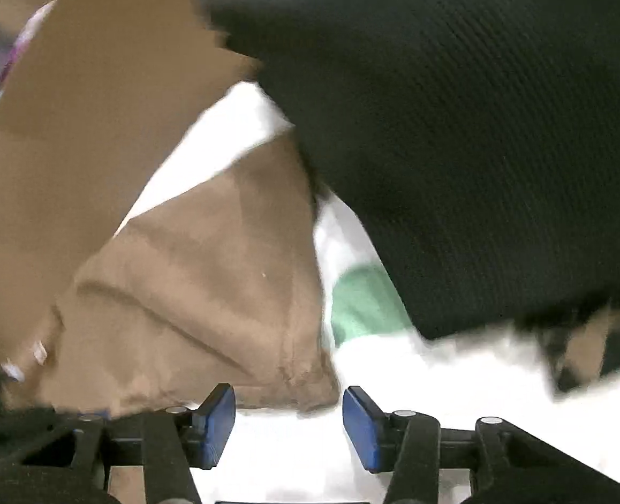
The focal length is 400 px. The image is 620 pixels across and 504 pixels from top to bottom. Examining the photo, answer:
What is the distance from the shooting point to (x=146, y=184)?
1.163ft

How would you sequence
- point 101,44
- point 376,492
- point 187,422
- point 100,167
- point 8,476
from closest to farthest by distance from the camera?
point 8,476 → point 187,422 → point 376,492 → point 101,44 → point 100,167

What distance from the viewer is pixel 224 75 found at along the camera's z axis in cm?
28.5

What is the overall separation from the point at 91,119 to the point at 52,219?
14.6 centimetres

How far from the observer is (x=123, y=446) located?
0.262ft

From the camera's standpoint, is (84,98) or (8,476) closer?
(8,476)

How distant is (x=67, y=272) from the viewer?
431 mm

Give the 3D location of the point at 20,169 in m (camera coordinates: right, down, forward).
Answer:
(-0.281, -0.091, 0.308)

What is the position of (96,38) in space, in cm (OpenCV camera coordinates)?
(-15.4, -16.3, 23.1)

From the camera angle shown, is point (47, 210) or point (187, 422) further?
point (47, 210)

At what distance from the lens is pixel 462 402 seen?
138 millimetres

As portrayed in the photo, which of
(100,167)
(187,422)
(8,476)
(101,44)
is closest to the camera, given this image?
(8,476)

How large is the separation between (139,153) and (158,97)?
61 millimetres

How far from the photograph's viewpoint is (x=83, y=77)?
0.252 metres

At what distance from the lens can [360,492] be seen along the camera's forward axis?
0.468ft

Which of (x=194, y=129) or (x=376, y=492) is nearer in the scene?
(x=376, y=492)

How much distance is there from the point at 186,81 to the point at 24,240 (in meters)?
0.278

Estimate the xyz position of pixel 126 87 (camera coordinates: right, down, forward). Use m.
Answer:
(-0.141, -0.133, 0.269)

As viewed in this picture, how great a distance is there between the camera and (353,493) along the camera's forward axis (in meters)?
0.144

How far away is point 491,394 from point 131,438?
0.124 metres

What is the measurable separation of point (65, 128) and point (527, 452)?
14.61 inches

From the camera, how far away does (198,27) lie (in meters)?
0.249

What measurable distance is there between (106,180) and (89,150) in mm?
39
